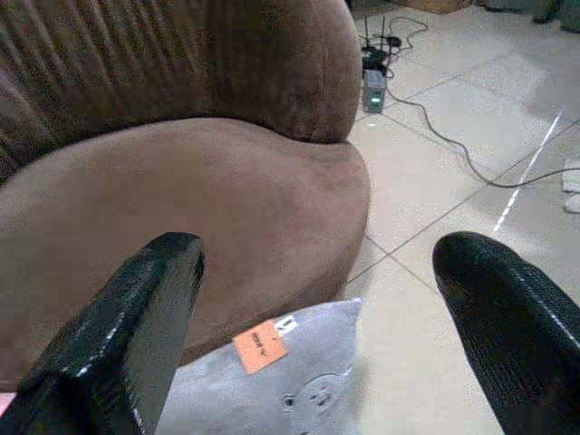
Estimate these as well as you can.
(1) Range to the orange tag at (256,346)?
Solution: About 43.2 cm.
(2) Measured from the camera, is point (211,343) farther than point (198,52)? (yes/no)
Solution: No
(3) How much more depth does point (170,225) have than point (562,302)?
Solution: 48.2 cm, approximately.
